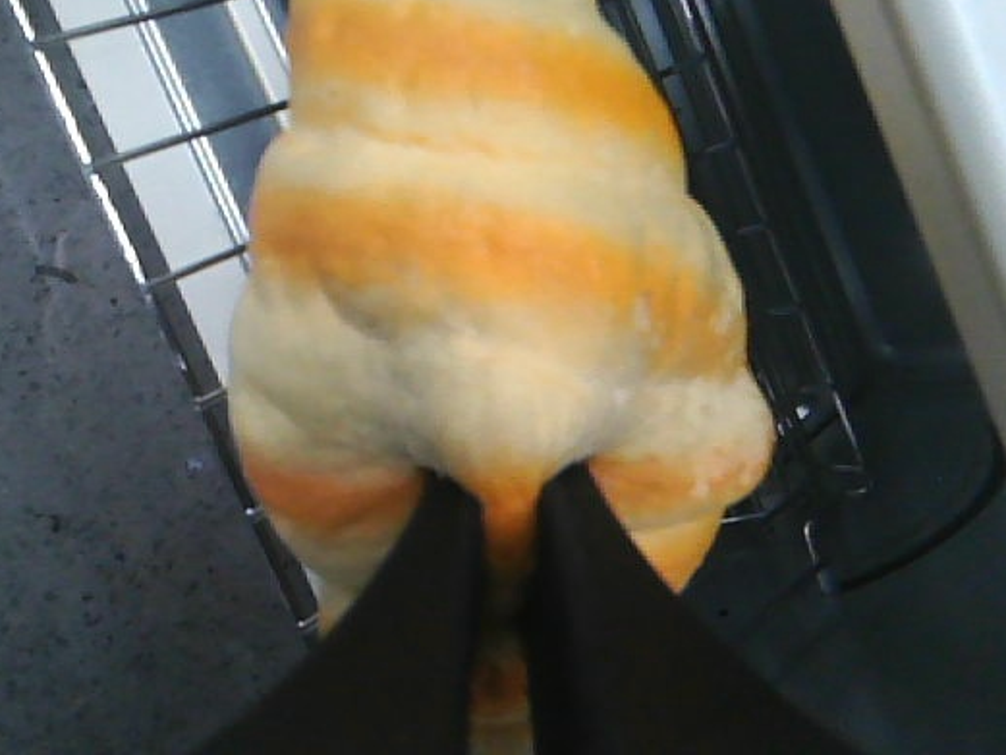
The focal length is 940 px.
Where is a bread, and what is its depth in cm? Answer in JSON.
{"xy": [493, 300], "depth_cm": 10.4}
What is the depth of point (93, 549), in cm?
21.8
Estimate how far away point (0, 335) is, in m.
0.213
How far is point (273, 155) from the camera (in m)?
0.116
